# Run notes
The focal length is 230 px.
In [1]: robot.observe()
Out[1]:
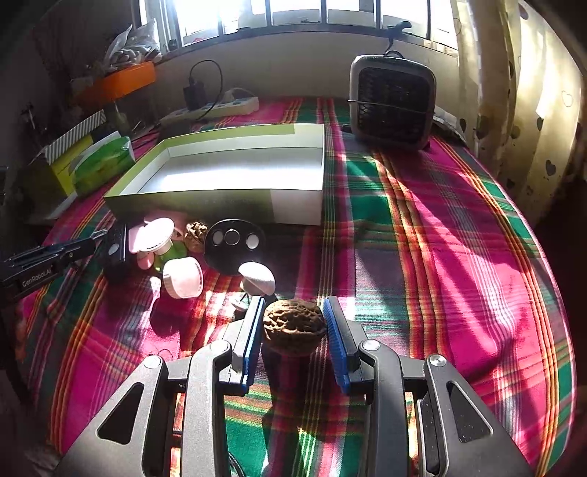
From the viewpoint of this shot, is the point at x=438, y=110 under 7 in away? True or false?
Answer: False.
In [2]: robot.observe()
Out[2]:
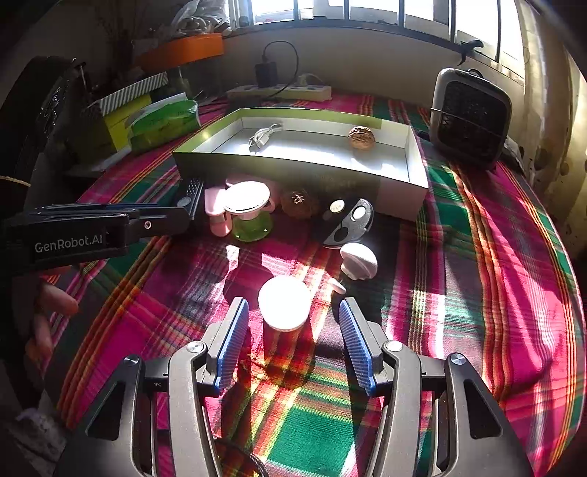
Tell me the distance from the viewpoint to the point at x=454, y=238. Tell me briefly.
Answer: I'd say 6.1 in.
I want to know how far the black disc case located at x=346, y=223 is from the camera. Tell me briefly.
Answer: The black disc case located at x=346, y=223 sits about 5.7 in away.
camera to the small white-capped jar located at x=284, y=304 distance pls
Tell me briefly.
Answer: Looks like 4.6 in.
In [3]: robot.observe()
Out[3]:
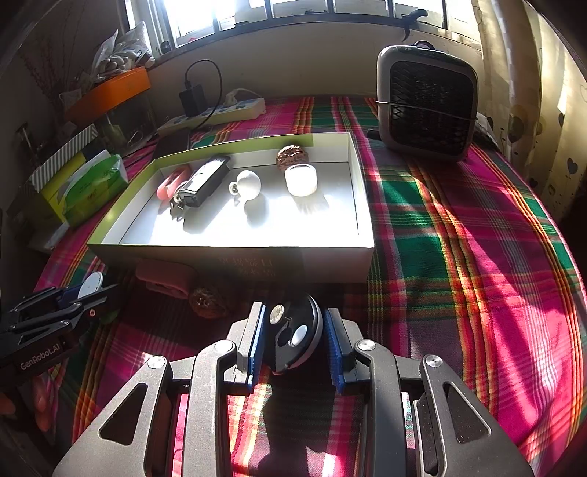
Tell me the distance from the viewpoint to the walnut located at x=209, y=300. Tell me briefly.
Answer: Estimated at 4.6 in.
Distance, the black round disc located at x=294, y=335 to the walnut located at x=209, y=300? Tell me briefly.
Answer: It comes to 2.1 in.
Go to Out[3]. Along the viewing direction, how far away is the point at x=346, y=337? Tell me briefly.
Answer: About 3.3 in from the camera.
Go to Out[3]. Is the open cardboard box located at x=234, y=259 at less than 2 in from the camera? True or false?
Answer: False.
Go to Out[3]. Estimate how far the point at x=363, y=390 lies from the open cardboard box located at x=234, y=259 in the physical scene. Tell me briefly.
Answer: About 3.7 in.
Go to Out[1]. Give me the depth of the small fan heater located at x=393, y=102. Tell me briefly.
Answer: 9.0 in.
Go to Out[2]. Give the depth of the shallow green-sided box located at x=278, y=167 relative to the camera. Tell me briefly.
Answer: Roughly 6.8 in.
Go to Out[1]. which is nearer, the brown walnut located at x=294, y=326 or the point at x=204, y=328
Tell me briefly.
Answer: That's the brown walnut located at x=294, y=326.
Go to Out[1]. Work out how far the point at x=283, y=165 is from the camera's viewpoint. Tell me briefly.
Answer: It's roughly 9.8 in from the lens.
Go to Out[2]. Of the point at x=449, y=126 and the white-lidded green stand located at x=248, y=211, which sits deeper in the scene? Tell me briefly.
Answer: The point at x=449, y=126, by depth.
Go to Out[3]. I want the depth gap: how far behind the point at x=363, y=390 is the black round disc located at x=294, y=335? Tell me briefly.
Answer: 1.2 in farther.
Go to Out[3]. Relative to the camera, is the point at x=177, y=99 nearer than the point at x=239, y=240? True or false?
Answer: False.
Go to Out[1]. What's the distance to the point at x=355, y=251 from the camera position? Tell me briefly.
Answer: I'd say 6.5 in.
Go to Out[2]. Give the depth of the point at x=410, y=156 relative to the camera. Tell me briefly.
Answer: The depth is 8.3 in.
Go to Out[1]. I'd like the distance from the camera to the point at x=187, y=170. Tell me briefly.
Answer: Close to 10.5 in.
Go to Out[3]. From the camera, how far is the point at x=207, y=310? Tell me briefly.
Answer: The point at x=207, y=310 sits about 4.6 in away.
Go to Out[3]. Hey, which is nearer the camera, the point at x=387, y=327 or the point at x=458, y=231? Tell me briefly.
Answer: The point at x=387, y=327 is the nearer one.
